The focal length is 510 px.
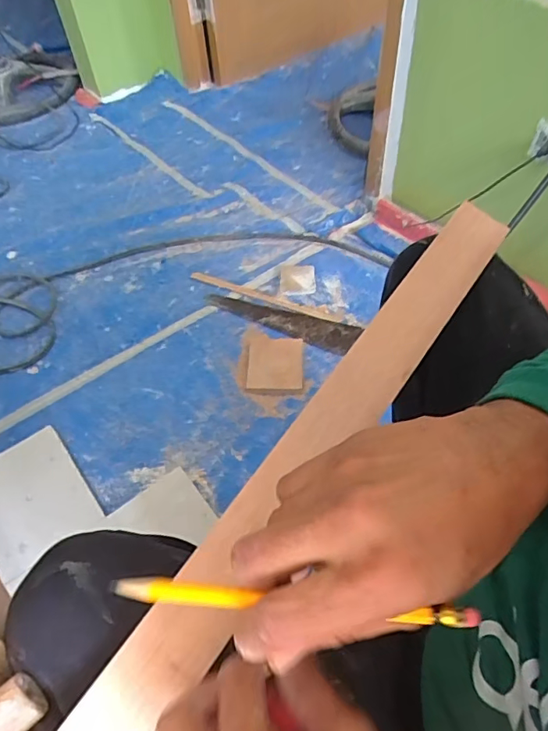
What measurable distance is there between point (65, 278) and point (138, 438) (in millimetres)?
489

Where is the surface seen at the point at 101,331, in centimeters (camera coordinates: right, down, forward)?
(-37.1, -7.3, 109.9)

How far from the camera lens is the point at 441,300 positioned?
0.455 m

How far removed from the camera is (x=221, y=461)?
906 millimetres

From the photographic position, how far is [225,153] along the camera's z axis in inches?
57.29

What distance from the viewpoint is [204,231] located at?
127.6 cm

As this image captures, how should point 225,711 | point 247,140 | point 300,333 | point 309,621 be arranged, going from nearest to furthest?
point 309,621 < point 225,711 < point 300,333 < point 247,140

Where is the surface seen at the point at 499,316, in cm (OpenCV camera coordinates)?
(21.5, -4.7, 48.7)

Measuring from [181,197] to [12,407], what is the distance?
70.0 cm

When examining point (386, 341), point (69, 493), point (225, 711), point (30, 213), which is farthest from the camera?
point (30, 213)

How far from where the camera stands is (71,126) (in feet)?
5.083

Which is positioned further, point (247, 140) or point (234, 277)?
point (247, 140)

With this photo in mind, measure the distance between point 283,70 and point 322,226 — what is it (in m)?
0.742

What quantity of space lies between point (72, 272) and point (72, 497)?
57.9cm

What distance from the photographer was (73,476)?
0.892 metres

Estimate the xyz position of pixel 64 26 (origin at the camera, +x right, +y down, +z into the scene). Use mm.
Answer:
(-736, -1191, 1788)

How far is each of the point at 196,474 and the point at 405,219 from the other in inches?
29.77

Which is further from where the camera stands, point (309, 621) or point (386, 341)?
point (386, 341)

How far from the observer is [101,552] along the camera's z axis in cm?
38.7

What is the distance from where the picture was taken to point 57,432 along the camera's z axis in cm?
94.4

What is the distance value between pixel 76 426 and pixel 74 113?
113.7 cm

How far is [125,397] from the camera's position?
3.267 feet

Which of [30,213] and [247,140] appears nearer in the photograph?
[30,213]
